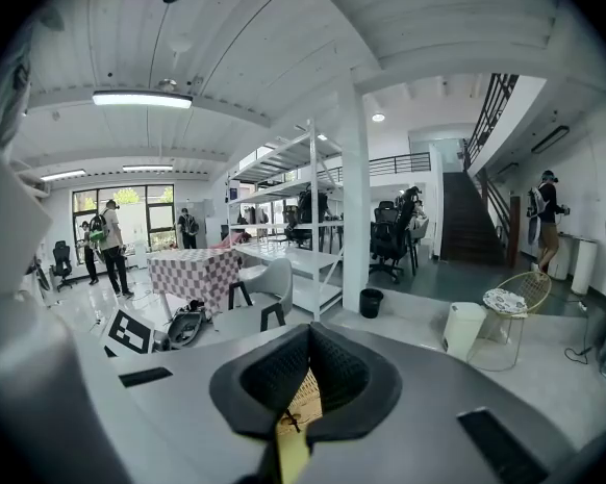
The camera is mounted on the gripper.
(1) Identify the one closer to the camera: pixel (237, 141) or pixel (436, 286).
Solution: Pixel (436, 286) is nearer.
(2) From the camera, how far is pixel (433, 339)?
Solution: 1.0 metres, roughly.
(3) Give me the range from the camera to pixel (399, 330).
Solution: The depth is 1.3 metres.
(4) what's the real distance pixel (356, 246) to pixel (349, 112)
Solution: It's about 1.5 metres.
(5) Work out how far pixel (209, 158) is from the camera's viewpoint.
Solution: Pixel (209, 158) sits about 3.3 metres away.
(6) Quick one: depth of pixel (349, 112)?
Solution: Its depth is about 1.4 metres.
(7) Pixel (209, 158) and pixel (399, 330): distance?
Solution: About 4.8 metres.
